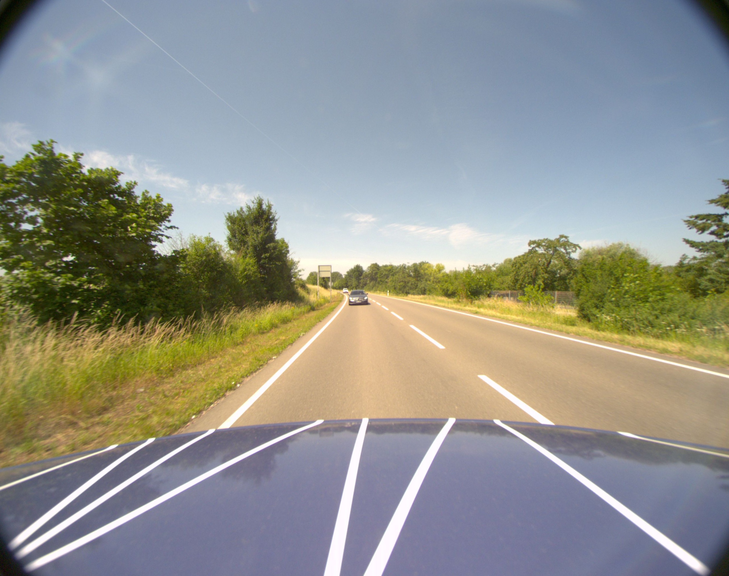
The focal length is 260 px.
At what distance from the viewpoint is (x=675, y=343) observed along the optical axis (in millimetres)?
6636

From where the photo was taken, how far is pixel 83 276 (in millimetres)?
5782

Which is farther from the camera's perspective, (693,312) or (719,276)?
(719,276)

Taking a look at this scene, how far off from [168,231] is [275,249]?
10428 mm

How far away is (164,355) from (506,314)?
50.8ft

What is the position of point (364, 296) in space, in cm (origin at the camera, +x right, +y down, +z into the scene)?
(-14, 54, 2451)

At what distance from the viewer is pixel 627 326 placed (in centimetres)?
815

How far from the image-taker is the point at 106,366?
14.6ft

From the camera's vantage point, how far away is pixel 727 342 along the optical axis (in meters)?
6.02

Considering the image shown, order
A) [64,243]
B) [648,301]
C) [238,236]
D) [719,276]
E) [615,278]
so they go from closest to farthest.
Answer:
[64,243] → [648,301] → [615,278] → [238,236] → [719,276]

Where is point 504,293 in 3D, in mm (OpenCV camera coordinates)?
(18881, 388, 34758)

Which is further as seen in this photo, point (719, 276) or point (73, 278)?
point (719, 276)

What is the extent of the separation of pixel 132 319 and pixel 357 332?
6705mm

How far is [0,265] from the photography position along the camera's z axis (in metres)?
5.40

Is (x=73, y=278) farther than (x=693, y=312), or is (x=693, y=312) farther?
(x=693, y=312)

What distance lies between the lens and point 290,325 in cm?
1312

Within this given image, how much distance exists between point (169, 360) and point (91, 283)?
137 inches

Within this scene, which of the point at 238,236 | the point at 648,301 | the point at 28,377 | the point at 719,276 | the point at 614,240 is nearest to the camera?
the point at 28,377

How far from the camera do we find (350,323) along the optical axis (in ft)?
41.1

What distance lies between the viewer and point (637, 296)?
8.67 m

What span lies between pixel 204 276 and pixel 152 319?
444cm

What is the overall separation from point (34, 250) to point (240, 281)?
8.58 metres

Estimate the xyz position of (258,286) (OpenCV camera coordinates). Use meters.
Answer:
(-6.84, -0.27, 16.35)
